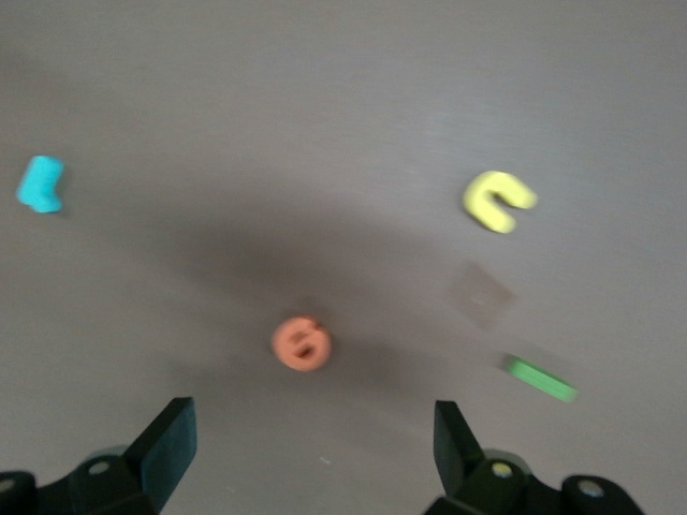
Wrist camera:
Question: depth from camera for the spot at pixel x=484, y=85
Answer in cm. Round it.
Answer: 19 cm

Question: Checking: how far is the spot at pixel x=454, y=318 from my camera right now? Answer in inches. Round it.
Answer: 8 in

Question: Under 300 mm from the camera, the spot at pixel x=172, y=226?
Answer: yes

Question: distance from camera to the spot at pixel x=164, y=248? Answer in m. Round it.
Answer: 0.21 m

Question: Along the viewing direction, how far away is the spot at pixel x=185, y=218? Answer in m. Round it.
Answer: 0.21 m

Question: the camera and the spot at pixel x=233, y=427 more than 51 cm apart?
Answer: no

